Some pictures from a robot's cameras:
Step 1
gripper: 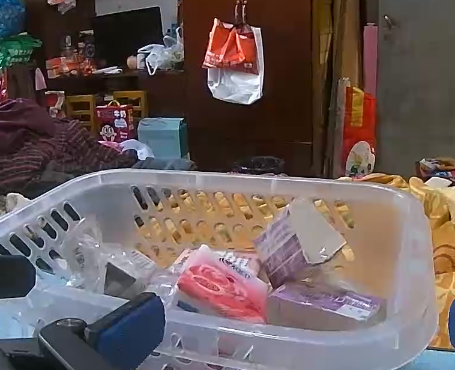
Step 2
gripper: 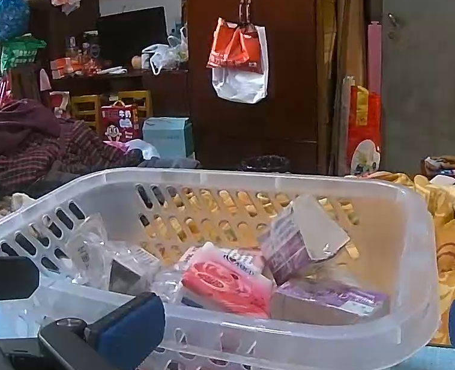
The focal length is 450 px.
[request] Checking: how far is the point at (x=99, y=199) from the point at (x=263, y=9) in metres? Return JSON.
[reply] {"value_m": 2.18}
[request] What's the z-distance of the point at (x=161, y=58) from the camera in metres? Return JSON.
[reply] {"value_m": 2.70}
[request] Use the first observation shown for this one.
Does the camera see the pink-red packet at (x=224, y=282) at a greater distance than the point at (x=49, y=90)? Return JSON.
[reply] {"value": false}
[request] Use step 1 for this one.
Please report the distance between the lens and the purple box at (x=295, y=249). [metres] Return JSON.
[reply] {"value_m": 0.27}
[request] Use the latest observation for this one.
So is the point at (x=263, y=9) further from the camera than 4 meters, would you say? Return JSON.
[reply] {"value": false}
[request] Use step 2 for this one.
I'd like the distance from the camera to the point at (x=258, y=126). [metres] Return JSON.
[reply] {"value_m": 2.54}
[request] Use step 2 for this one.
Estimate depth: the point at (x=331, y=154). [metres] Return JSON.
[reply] {"value_m": 2.56}
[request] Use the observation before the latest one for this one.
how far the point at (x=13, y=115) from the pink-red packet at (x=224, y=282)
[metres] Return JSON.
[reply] {"value_m": 1.37}
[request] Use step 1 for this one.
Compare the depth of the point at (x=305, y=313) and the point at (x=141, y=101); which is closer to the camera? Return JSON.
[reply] {"value": "point at (x=305, y=313)"}
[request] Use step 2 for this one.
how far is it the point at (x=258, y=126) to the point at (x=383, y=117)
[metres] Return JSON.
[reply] {"value_m": 0.75}
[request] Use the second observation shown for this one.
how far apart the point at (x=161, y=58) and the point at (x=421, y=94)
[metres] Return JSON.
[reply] {"value_m": 1.59}
